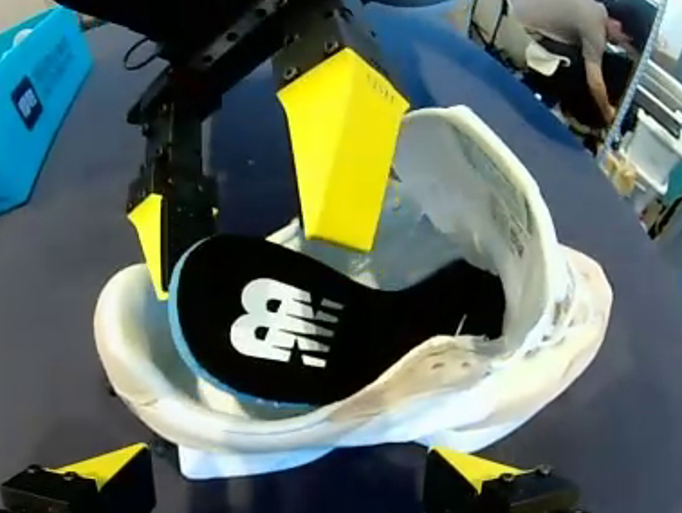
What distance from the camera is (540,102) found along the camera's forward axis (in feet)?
1.480

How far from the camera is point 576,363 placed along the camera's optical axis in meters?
0.179

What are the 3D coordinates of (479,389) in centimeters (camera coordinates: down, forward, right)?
(5.7, 15.7, 6.4)

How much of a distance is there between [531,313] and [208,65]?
14.1 cm

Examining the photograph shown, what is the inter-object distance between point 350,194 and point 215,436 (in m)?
0.093

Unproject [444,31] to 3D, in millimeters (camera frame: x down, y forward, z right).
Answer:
(-403, 581, 195)

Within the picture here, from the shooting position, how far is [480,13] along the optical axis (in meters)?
1.626

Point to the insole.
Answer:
[313, 326]

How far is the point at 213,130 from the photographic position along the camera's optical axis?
35.6cm

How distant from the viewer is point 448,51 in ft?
1.702

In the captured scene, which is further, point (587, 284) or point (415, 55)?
point (415, 55)

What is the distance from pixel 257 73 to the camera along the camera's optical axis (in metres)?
0.436

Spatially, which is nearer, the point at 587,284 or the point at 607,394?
the point at 587,284

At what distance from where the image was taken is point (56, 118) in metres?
0.370

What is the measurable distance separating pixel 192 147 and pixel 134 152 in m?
0.262

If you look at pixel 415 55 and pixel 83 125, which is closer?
pixel 83 125

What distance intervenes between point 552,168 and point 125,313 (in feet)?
1.332

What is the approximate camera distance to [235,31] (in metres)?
0.117
